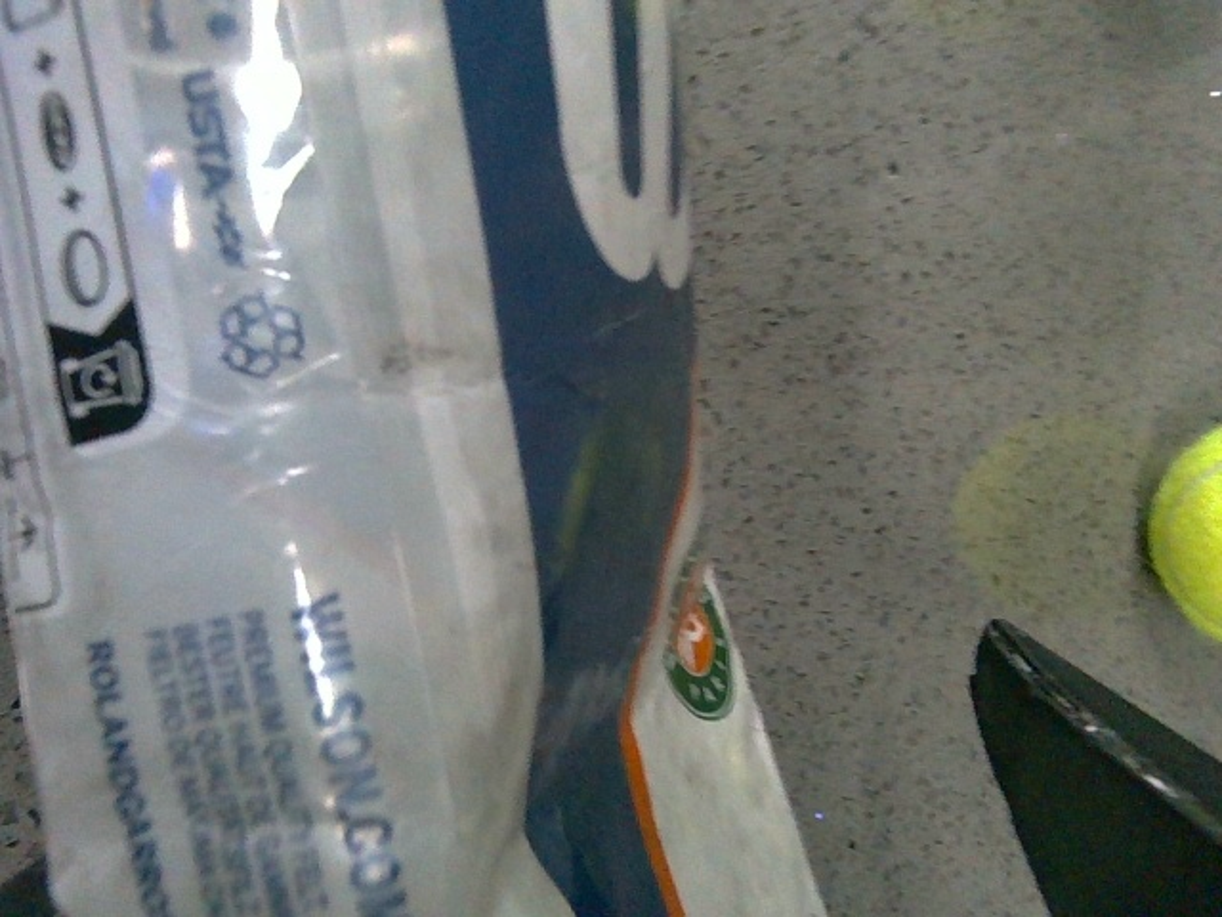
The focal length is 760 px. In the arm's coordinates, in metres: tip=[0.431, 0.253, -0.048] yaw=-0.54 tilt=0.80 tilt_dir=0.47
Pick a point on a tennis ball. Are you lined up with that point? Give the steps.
Tennis ball: at (1186, 514)
Where the gripper would land, going straight down: (503, 610)
Gap right in the picture ≈ 0.169 m
Gap up in the picture ≈ 0.024 m
Picture right, in the arm's axes = (cos(yaw), sin(yaw)) = (cos(-0.54), sin(-0.54)) = (0.858, -0.514)
Picture up, in the arm's axes = (-sin(yaw), cos(yaw)) = (0.514, 0.858)
Move = gap right × picture right + gap up × picture up = 0.169 × (0.858, -0.514) + 0.024 × (0.514, 0.858) = (0.157, -0.066) m
Goal = tip + move = (0.431, 0.253) + (0.157, -0.066) = (0.588, 0.187) m
Distance to move = √(0.157² + (-0.066)²) = 0.170 m
Lined up (within 0.02 m)? 0.170 ≥ 0.02, so no
